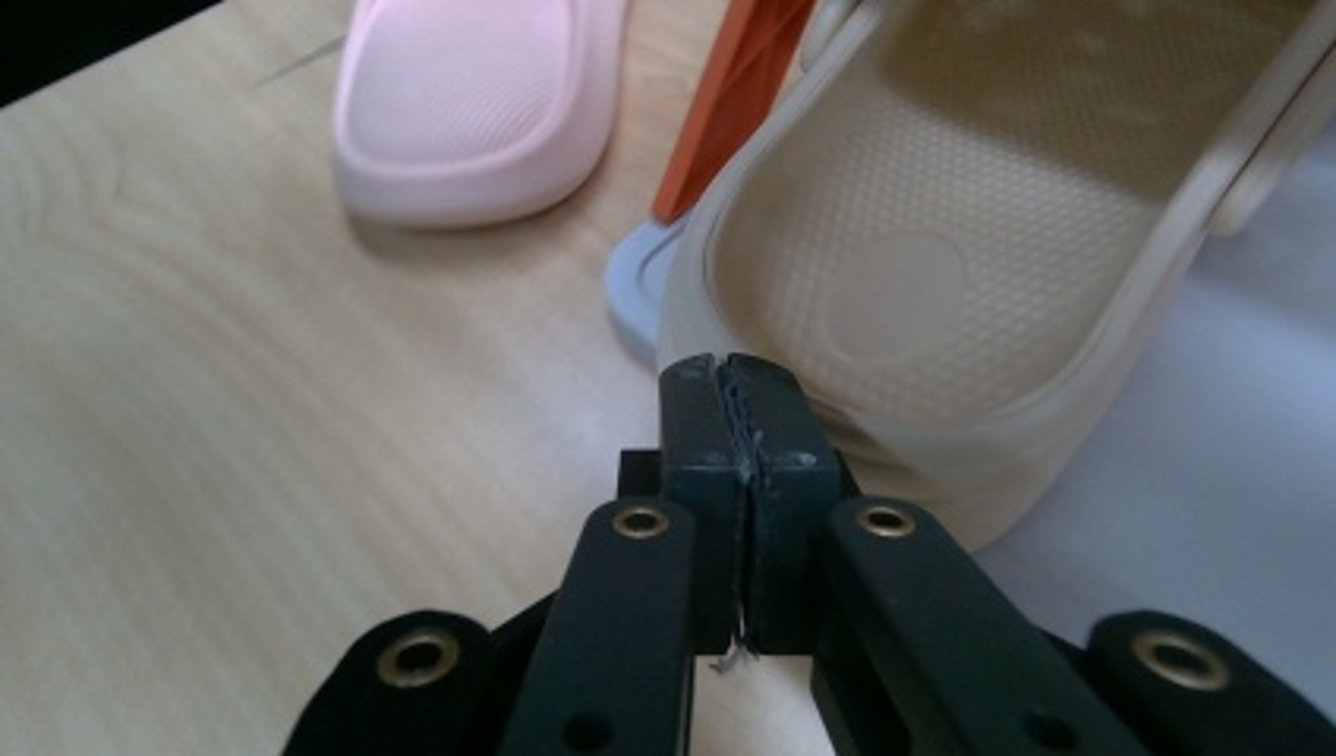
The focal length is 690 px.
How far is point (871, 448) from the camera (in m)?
0.095
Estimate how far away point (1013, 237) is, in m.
0.144
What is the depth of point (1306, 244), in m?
0.179
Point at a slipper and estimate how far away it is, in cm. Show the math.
Pixel: (474, 102)
Opposite edges: (335, 113), (612, 113)
Apparent size = 612 − 335 = 277 px
True size ≈ 8.5 cm
Distance from the camera = focal length × true size / apparent size = 690 × 8.5 / 277 = 21.2 cm
